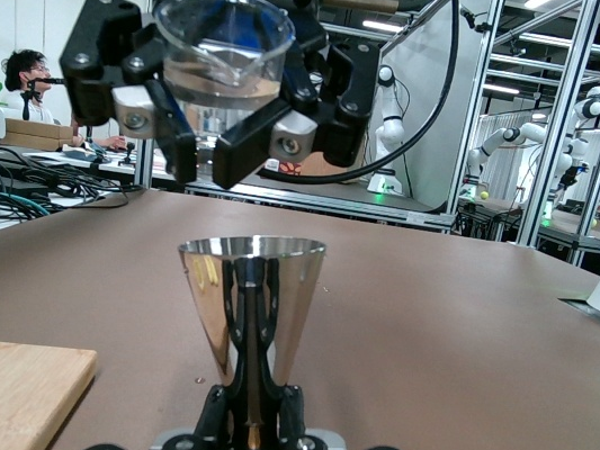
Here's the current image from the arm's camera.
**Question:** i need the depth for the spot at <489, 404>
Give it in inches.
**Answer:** 14.6

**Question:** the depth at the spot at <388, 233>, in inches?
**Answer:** 47.6

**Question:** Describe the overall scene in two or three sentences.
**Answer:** Black robotic grippers hold a clear glass beaker of liquid above a shiny metal cone-shaped cup over a brown tabletop. A wooden board lies at the left edge, and a tangle of black cables sits further back. In the background are white robot arms, metal framing and a person seated at the left.

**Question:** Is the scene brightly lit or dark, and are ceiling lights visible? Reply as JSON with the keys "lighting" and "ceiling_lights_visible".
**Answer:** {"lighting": "bright", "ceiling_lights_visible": true}

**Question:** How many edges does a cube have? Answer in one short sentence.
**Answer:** A cube has 12 edges.

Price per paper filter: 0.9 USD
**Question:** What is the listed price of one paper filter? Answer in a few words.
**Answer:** 0.9 USD

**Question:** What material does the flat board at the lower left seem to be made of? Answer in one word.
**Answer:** Wood

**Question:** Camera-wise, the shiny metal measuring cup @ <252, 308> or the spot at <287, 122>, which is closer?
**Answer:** shiny metal measuring cup @ <252, 308>

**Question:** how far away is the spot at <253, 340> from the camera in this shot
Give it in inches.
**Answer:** 4.8

